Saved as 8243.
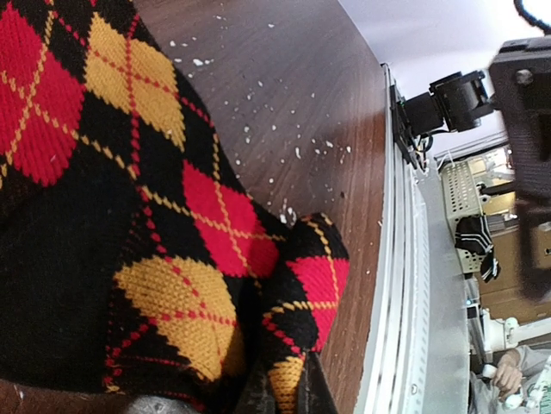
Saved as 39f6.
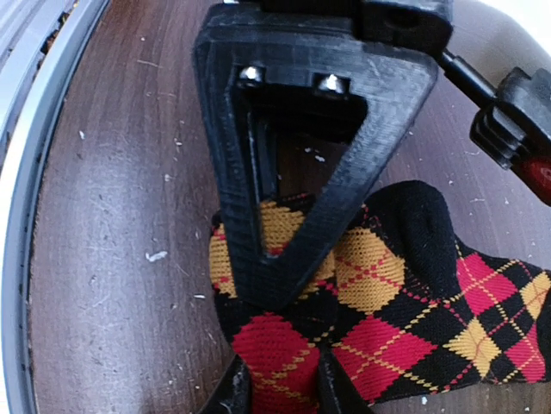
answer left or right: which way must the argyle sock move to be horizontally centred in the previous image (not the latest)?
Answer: Right.
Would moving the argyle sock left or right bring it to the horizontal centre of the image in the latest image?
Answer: Left.
